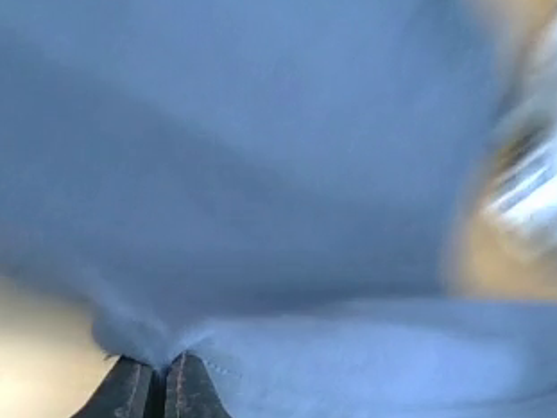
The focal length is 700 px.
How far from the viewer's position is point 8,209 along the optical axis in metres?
0.329

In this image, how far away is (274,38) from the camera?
0.431m

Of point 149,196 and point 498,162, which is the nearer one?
point 149,196

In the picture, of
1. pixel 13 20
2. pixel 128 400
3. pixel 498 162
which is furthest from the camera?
pixel 498 162

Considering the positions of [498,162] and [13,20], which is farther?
[498,162]

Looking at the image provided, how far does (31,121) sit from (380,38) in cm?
26.5

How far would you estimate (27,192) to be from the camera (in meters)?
0.334

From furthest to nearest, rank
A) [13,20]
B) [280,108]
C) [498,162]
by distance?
[498,162]
[280,108]
[13,20]

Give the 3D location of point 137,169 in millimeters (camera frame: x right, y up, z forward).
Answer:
(-76, 21, 373)

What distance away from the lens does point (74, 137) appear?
0.345 m

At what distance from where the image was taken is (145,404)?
106 mm

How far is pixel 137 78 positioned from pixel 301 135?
0.424 ft

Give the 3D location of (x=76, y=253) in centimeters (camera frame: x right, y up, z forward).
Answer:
(-10.6, -2.3, 35.7)

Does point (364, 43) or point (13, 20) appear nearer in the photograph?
point (13, 20)

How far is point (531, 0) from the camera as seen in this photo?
64.2cm

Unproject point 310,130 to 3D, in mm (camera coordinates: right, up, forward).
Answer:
(19, 49, 463)

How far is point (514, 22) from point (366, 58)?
0.648 ft

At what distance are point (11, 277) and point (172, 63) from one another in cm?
14.1

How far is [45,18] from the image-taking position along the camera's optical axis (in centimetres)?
32.5

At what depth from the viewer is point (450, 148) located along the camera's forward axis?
0.580 m

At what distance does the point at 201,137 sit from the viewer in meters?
0.397

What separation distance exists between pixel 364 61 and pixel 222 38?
0.127 m

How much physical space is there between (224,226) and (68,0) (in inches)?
6.11
